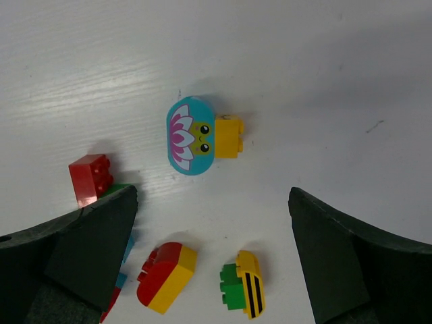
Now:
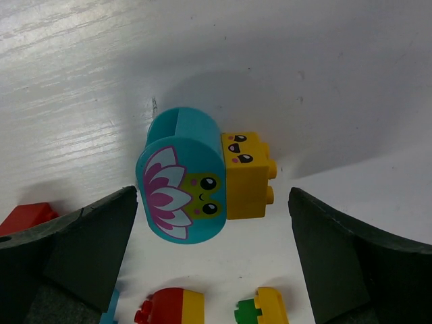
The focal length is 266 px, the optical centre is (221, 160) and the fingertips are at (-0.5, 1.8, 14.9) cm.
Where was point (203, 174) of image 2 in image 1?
[202, 123]
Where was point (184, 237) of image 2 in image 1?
[188, 168]
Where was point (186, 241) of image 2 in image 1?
[189, 172]
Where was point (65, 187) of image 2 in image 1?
[117, 143]
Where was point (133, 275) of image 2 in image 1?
[146, 224]
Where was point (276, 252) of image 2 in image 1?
[252, 215]
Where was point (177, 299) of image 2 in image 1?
[175, 256]
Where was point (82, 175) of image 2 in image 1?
[130, 134]
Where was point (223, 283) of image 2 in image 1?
[212, 242]
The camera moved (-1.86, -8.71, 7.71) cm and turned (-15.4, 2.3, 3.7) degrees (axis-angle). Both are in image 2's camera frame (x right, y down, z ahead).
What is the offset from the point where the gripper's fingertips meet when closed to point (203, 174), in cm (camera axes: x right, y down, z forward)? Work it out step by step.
Match in image 1: (202, 123)
Lens distortion: small
With the camera's turn undone = (202, 123) rotated by (15.4, -2.3, -3.7) degrees = (184, 47)
Parallax in y = 47 - 174 = -127 px
Pixels from centre = 47 - 160 = -113 px
Depth = (focal length * move down - pixels from centre * move ahead) / parallax = (266 * (-8.71) - (-113) * 7.71) / (-127) = (-2316.86 - (-871.23)) / (-127) = -1445.63 / (-127) = 11.4 cm
Right of the camera = (x - centre x) * depth / focal length = (203 - 221) * 11.4 / 266 = -0.8 cm
Down from the camera = (y - centre y) * depth / focal length = (174 - 160) * 11.4 / 266 = 0.6 cm
From the fingertips = (right, down, depth) - fingertips = (-0.8, 0.6, 11.4) - (-0.5, 1.8, 14.9) = (-0.3, -1.2, -3.5) cm
If I closed now, would that point be between the fingertips? no
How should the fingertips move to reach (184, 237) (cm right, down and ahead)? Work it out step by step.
Match in image 1: (188, 168)
Lens distortion: small
With the camera's turn undone = (188, 168) rotated by (15.4, -2.3, -3.7) degrees = (174, 98)
Parallax in y = 98 - 237 = -139 px
Pixels from centre = 98 - 160 = -62 px
Depth = (focal length * move down - pixels from centre * move ahead) / parallax = (266 * (-8.71) - (-62) * 7.71) / (-139) = (-2316.86 - (-478.02)) / (-139) = -1838.84 / (-139) = 13.2 cm
Right of the camera = (x - centre x) * depth / focal length = (184 - 221) * 13.2 / 266 = -1.8 cm
Down from the camera = (y - centre y) * depth / focal length = (237 - 160) * 13.2 / 266 = 3.8 cm
From the fingertips = (right, down, depth) - fingertips = (-1.8, 3.8, 13.2) - (-0.5, 1.8, 14.9) = (-1.3, 2.0, -1.7) cm
If I closed now, would that point be between the fingertips? maybe
